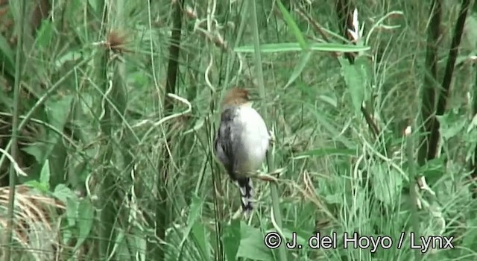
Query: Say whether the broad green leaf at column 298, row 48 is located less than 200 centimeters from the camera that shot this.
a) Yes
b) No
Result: a
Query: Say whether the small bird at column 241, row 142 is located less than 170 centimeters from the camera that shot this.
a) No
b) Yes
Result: b
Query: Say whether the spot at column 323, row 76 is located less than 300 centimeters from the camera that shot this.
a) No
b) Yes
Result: b
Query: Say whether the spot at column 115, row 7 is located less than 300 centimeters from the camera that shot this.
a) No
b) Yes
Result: b
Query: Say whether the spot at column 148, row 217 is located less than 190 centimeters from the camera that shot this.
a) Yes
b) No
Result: a
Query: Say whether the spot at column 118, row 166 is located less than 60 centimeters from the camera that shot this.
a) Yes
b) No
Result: b
